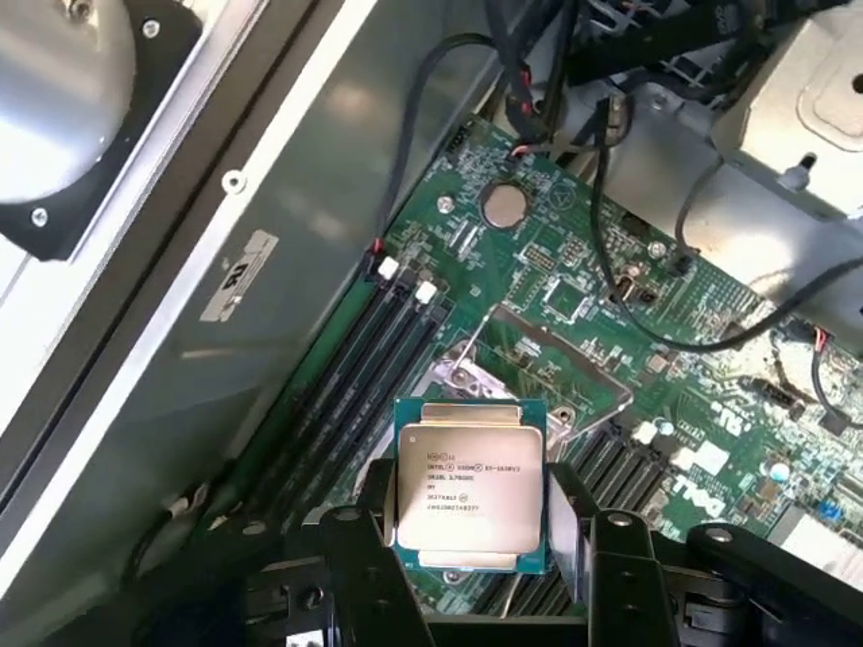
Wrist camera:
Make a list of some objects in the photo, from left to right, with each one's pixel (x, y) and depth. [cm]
black cable: [130, 574], 22.1 cm
black RAM slot: [328, 429], 26.4 cm
black RAM slot: [366, 419], 26.2 cm
black cable: [513, 68], 18.9 cm
green computer motherboard: [521, 306], 25.6 cm
black cable: [552, 101], 25.7 cm
black RAM slot: [610, 494], 24.9 cm
black cable: [817, 355], 22.6 cm

